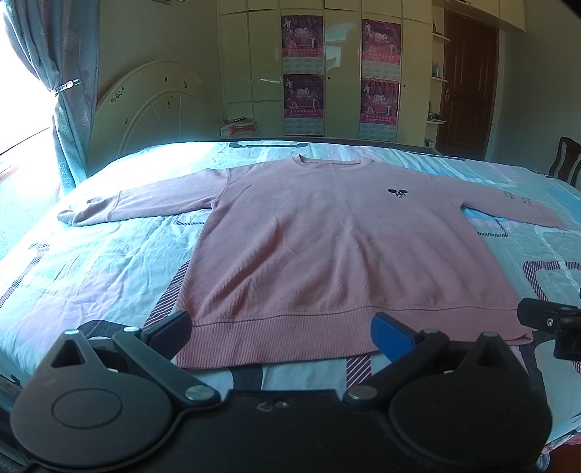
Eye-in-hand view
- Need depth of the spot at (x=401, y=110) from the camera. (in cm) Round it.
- 251 cm or so.
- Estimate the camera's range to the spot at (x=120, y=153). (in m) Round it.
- About 1.06 m.
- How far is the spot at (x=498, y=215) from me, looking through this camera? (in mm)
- Roughly 504 mm.
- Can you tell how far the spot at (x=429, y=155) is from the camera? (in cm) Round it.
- 83 cm.
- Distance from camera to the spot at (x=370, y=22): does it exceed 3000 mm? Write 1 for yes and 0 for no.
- 0
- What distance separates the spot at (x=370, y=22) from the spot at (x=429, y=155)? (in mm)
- That's roughly 2182 mm.
